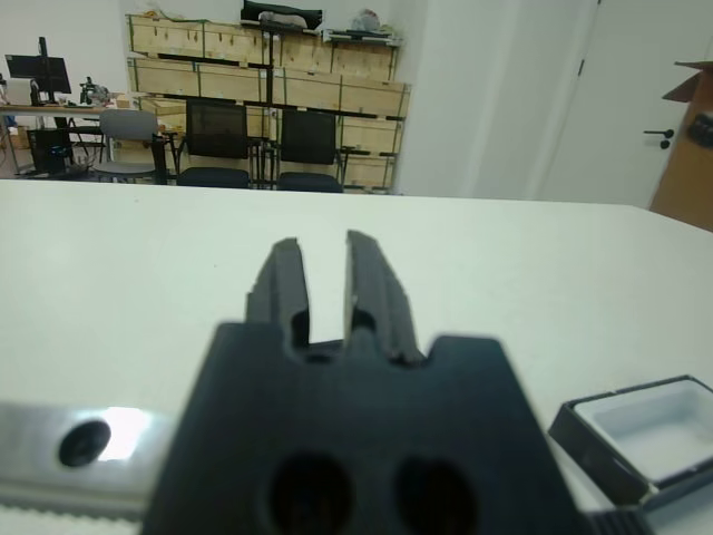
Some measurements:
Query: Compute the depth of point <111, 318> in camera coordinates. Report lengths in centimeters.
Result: 24.5
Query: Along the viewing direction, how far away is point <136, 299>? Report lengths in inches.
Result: 10.6
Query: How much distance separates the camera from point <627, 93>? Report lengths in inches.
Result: 94.9
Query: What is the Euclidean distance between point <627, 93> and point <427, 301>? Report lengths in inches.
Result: 128.4
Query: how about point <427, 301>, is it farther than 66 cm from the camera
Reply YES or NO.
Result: NO
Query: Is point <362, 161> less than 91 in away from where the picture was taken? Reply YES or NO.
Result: NO
